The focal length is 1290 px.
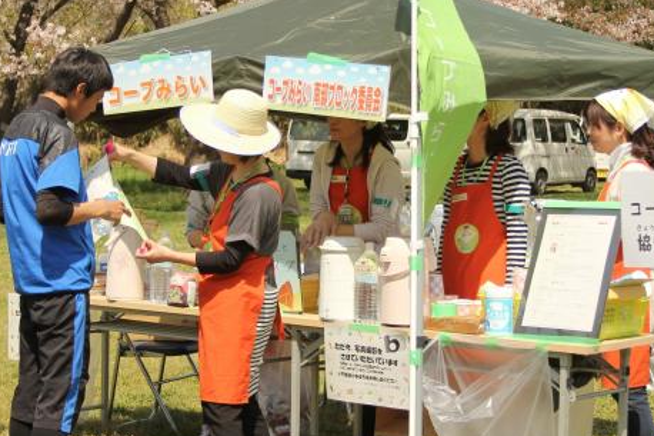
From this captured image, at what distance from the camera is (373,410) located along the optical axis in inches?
237

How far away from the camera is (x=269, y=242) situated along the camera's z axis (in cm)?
467

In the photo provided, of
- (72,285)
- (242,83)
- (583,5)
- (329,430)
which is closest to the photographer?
(72,285)

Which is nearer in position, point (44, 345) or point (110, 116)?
point (44, 345)

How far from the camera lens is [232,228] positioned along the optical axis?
4622mm

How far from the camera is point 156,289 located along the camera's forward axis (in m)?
6.04

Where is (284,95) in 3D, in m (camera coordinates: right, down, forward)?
(-0.17, -0.50, 5.26)

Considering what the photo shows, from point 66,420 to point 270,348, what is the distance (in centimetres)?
160

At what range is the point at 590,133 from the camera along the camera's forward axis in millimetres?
5377

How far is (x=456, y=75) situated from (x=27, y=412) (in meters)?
2.00

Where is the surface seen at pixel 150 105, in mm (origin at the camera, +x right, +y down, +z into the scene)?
(-774, -495, 5675)

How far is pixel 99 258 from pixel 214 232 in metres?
1.90

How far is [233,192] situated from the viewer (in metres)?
4.76

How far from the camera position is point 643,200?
4.55m

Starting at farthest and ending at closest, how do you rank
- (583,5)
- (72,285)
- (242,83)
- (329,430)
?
1. (583,5)
2. (329,430)
3. (242,83)
4. (72,285)

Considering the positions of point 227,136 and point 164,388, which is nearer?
point 227,136

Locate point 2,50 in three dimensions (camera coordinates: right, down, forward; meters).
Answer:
(-4.65, -2.39, 18.48)

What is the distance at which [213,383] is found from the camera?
4756 mm

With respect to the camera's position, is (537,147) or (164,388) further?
(537,147)

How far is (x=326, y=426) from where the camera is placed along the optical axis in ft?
22.4

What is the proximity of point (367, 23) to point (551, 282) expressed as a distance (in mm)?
1361

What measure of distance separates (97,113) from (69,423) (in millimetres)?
1832

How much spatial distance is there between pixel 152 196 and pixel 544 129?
851 cm
